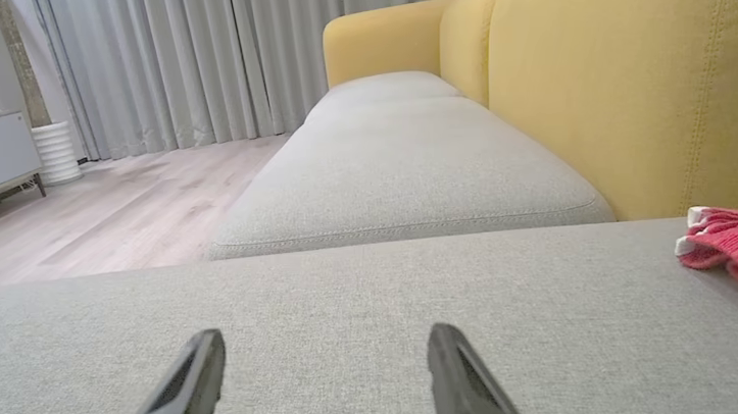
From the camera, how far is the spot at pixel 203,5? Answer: ~3639 millimetres
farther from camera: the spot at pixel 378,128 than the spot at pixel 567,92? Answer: yes
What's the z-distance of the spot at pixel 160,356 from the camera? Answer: ~316 millimetres
